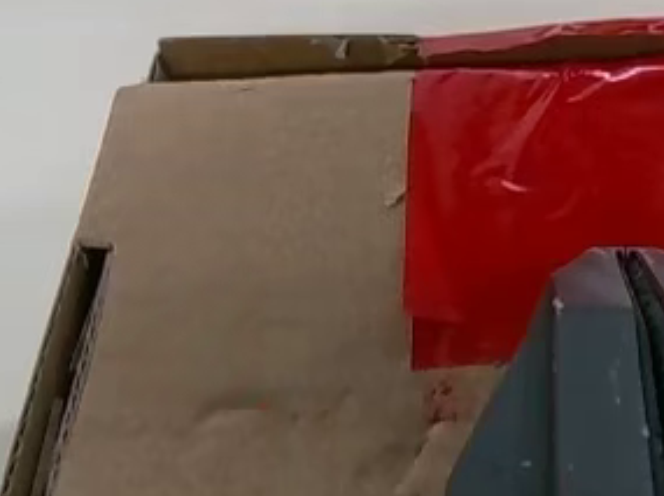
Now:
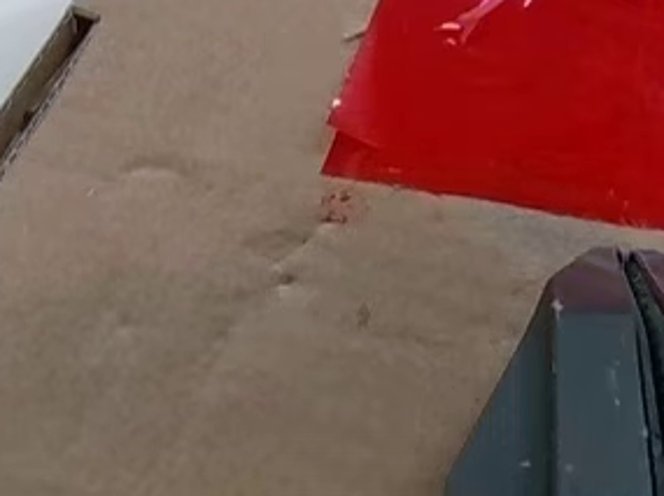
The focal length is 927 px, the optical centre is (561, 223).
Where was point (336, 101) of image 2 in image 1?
moved
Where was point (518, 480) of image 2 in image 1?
on the gripper
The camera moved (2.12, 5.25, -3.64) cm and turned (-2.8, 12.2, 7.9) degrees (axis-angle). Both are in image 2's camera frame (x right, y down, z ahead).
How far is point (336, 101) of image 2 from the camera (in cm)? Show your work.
Match in image 1: it moved, so can't triangulate
Depth ≈ 11.0 cm
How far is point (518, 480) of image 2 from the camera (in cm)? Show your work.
Match in image 1: it moves with the camera, so can't triangulate
Depth ≈ 6.4 cm
